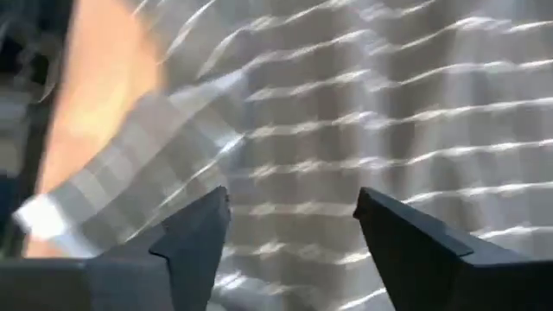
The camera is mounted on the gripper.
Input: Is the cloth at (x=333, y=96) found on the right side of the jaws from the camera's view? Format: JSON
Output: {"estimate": true}
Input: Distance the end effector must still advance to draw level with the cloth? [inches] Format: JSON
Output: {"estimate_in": 4.9}
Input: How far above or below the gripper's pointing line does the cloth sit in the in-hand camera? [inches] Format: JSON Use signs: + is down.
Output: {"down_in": -0.9}
